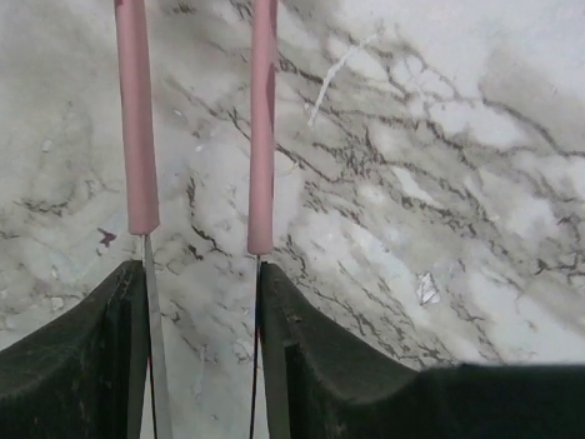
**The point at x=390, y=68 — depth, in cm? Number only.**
19.7

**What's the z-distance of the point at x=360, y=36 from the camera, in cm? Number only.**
19.5

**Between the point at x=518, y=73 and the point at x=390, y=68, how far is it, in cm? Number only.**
4.7

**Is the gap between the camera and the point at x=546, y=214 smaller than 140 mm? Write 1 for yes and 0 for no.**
0

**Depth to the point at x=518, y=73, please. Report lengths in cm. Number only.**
20.4

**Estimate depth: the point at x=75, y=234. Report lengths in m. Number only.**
0.181

